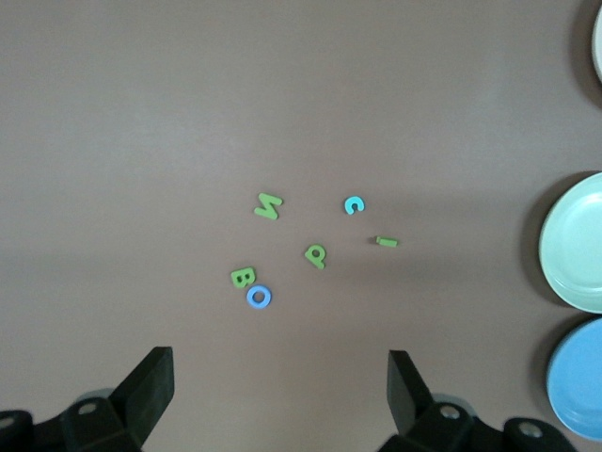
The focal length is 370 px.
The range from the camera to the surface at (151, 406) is 13.1cm.
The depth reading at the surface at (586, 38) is 47.5cm.
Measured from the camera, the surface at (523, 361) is 54.4cm away.
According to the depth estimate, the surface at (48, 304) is 51.5cm from the camera.
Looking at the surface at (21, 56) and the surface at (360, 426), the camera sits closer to the surface at (21, 56).
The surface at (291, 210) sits 50.2cm from the camera.
